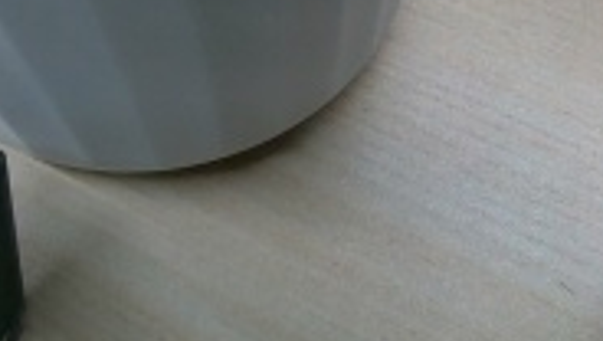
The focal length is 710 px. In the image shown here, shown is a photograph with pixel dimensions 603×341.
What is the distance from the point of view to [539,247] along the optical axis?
124 millimetres

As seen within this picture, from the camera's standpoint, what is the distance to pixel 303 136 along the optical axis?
0.132 metres

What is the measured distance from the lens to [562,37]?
141 mm

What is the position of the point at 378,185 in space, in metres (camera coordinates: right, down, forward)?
(0.014, 0.002, 0.128)

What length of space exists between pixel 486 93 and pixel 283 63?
0.053 metres

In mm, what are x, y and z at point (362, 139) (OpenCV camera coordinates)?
(11, -6, 132)

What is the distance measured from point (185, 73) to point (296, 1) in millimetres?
17

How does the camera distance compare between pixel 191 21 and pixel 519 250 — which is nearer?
pixel 191 21

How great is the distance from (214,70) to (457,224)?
55mm

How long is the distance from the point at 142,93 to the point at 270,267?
42 mm

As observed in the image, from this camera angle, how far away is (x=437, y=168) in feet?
0.425

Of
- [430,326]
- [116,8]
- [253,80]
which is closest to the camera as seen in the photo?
[116,8]

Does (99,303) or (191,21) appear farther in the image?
(99,303)

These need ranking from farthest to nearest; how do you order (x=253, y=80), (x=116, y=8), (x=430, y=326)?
(x=430, y=326) → (x=253, y=80) → (x=116, y=8)

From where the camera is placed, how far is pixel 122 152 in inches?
4.30

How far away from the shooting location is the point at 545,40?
14.0 cm

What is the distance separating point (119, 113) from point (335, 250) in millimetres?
45

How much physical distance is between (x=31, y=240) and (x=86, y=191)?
13mm

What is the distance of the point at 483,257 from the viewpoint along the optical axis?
0.123 metres

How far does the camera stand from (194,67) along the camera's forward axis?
0.091 meters

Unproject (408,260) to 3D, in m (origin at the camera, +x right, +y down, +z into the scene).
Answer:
(0.018, 0.015, 0.123)

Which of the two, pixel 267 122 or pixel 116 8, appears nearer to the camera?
pixel 116 8

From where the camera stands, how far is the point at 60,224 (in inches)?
4.93
